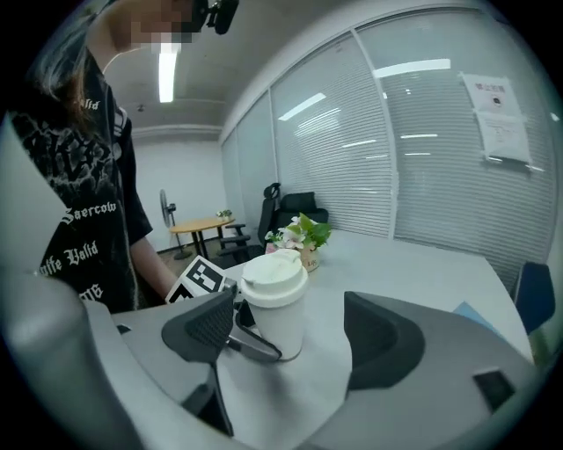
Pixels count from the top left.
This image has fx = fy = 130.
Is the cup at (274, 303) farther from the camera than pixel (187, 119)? nope
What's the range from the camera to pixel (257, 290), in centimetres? about 13.6 centimetres
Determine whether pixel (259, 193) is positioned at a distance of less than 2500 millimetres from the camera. yep
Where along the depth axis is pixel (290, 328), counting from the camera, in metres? about 0.155 metres
